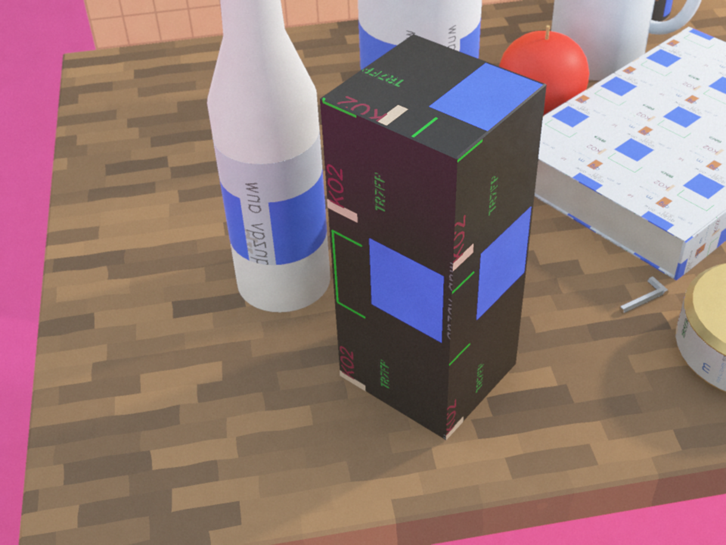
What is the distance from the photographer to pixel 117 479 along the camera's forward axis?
532 mm

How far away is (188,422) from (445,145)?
23.7 cm

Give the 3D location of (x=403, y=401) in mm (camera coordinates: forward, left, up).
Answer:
(549, -22, -71)

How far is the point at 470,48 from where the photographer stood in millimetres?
709

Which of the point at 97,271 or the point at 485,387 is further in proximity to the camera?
the point at 97,271

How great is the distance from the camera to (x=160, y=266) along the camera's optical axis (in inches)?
25.72

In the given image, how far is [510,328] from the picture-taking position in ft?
1.80

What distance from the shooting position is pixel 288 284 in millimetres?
604

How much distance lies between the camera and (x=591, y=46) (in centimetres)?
77.7

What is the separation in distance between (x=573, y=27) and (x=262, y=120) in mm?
352

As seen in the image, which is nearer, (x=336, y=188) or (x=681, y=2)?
(x=336, y=188)

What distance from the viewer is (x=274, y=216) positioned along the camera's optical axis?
0.56 m

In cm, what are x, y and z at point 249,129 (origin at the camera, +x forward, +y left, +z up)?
(52.5, 6.0, 7.5)

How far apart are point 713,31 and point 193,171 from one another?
45.7 centimetres

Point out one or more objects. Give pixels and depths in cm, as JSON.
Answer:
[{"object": "hex key", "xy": [646, 297], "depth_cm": 61.1}]

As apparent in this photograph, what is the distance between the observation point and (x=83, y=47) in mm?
2117

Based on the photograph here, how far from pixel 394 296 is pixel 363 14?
11.03 inches

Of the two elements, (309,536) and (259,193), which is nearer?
(309,536)
